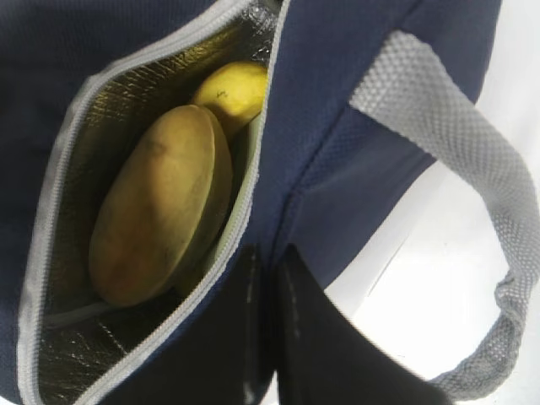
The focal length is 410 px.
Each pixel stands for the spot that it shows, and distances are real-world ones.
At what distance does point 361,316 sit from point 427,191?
10.5 cm

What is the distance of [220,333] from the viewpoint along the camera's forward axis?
0.076 meters

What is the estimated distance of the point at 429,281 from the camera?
30.0 cm

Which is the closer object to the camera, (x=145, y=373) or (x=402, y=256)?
(x=145, y=373)

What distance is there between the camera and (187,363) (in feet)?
0.217

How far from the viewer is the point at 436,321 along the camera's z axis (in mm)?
298

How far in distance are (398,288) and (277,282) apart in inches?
9.12

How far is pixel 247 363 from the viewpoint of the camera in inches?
2.63

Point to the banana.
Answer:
(232, 89)

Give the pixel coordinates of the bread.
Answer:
(161, 215)

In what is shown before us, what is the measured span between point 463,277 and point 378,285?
59 millimetres

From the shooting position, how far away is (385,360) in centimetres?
6.6

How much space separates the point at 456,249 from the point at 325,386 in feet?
0.871

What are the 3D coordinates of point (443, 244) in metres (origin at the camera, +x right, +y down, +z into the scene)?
(0.122, 0.041, 0.297)

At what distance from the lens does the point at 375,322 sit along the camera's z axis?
0.309 m

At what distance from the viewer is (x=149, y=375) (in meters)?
0.063

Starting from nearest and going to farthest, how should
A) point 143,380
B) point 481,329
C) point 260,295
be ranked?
point 143,380, point 260,295, point 481,329

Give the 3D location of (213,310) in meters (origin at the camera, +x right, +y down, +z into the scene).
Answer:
(-0.012, 0.025, 0.084)

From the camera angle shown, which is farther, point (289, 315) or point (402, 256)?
point (402, 256)
